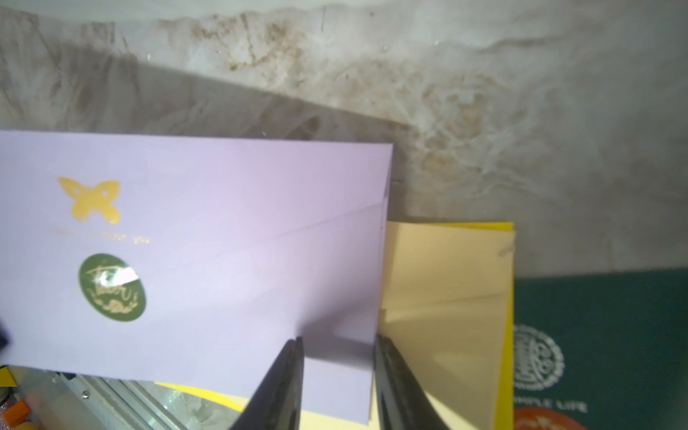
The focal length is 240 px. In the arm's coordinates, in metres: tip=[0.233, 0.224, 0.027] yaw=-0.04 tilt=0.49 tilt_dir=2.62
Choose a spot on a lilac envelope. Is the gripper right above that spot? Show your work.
Lilac envelope: pixel (244, 227)
Going straight down, the gripper lands at: (340, 350)
Offset right in the image: about -0.037 m
Offset up in the image: about 0.045 m
Image right, in the arm's axes = (cos(yaw), sin(yaw)) = (cos(-0.04), sin(-0.04)) = (0.999, -0.040)
Image up, in the arm's axes = (-sin(yaw), cos(yaw)) = (0.040, 0.999)
Move = offset right * image right + offset up * image up = -0.037 * (0.999, -0.040) + 0.045 * (0.040, 0.999) = (-0.035, 0.046) m
New position = tip + move = (0.233, 0.224) + (-0.035, 0.046) = (0.198, 0.270) m
Distance to move = sqrt((-0.035)^2 + 0.046^2) = 0.058 m
Lined up (within 0.02 m)? 0.058 >= 0.02, so no
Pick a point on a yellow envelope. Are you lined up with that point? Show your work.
Yellow envelope: pixel (448, 281)
Going straight down, the gripper lands at: (340, 350)
Offset right in the image: about 0.036 m
Offset up in the image: about 0.032 m
Image right, in the arm's axes = (cos(yaw), sin(yaw)) = (cos(-0.04), sin(-0.04)) = (0.999, -0.040)
Image up, in the arm's axes = (-sin(yaw), cos(yaw)) = (0.040, 0.999)
Move = offset right * image right + offset up * image up = 0.036 * (0.999, -0.040) + 0.032 * (0.040, 0.999) = (0.037, 0.031) m
New position = tip + move = (0.233, 0.224) + (0.037, 0.031) = (0.270, 0.255) m
Distance to move = sqrt(0.037^2 + 0.031^2) = 0.048 m
Lined up (within 0.02 m)? 0.048 >= 0.02, so no
